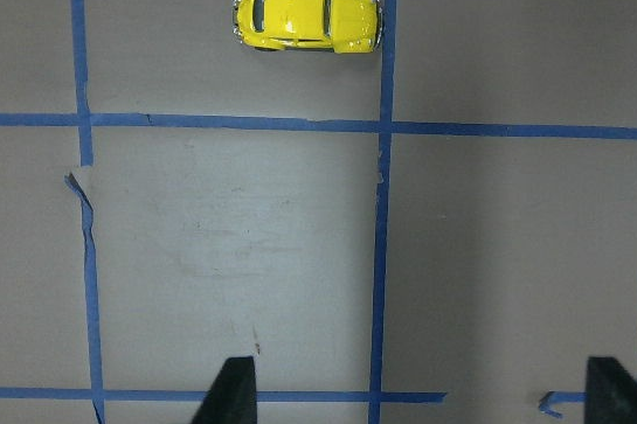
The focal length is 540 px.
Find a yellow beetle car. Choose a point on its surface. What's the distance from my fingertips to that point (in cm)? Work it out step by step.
Where the fingertips would meet: at (416, 369), depth ≈ 16.0 cm
Yellow beetle car: at (276, 19), depth ≈ 40.1 cm
Ahead = object depth − fingertip depth = 40.1 − 16.0 = 24.1 cm
Right of the fingertips ≈ -8.6 cm
Down from the fingertips ≈ -17.3 cm
Total distance = √(ahead² + right² + down²) = √(24.1² + (-8.6)² + (-17.3)²) = 30.9 cm
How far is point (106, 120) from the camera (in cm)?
43.3
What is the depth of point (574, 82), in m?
0.445
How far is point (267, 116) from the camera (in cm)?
43.9
